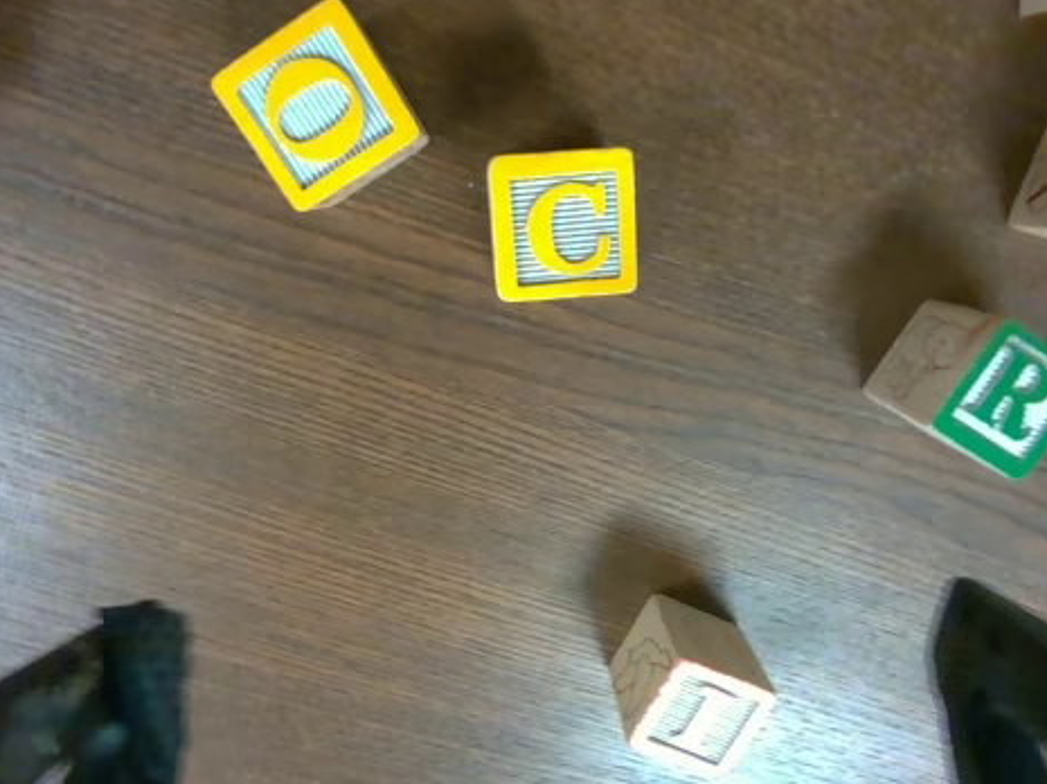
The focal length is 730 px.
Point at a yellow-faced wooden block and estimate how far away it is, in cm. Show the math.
Location: (564, 194)
Edges: (559, 151), (568, 295)
Size in pixels = sqrt((568 - 559)^2 + (295 - 151)^2) = 144 px
Physical size ≈ 2.9 cm
Distance from the camera = focal length * physical size / size in pixels = 730 * 2.9 / 144 = 14.7 cm
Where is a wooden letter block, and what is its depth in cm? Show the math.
Location: (307, 93)
Edges: (272, 37), (368, 181)
Size in pixels = sqrt((368 - 272)^2 + (181 - 37)^2) = 173 px
Physical size ≈ 3.2 cm
Distance from the camera = focal length * physical size / size in pixels = 730 * 3.2 / 173 = 13.5 cm
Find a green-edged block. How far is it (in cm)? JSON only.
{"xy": [1018, 399], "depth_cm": 17.0}
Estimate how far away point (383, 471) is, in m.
0.195
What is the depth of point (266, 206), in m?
0.176
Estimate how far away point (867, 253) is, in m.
0.189
